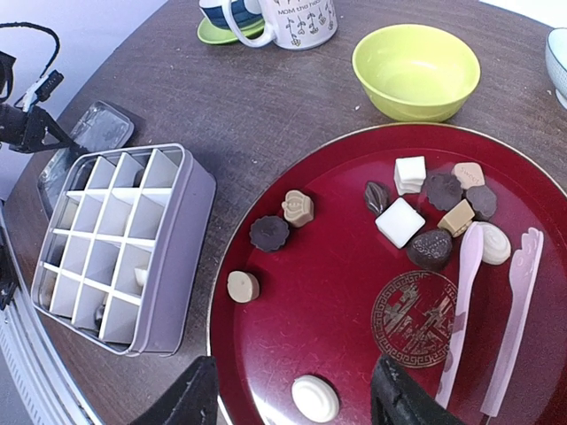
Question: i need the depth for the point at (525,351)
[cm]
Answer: about 15.2cm

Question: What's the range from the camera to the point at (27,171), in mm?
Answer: about 455mm

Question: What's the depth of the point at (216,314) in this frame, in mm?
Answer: about 210mm

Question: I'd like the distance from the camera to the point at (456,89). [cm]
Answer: about 23.4cm

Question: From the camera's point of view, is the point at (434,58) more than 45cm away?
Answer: no

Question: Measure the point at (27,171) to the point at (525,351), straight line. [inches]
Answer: about 31.2in

